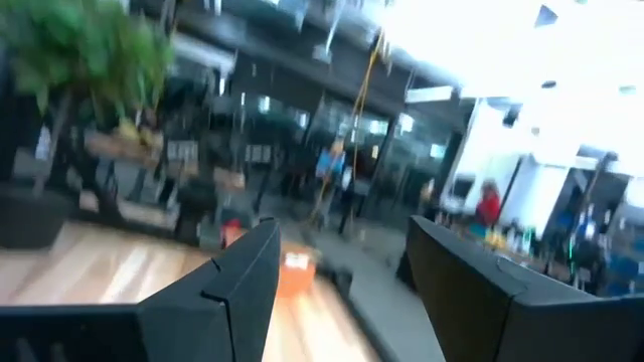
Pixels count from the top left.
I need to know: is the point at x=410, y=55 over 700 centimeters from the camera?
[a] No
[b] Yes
a

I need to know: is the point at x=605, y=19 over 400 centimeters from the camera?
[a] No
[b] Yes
a

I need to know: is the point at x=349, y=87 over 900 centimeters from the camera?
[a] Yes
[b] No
b

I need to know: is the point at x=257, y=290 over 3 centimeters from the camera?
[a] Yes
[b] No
a

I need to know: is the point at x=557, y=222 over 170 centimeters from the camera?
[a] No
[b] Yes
b

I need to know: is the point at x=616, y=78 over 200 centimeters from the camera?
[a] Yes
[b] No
a

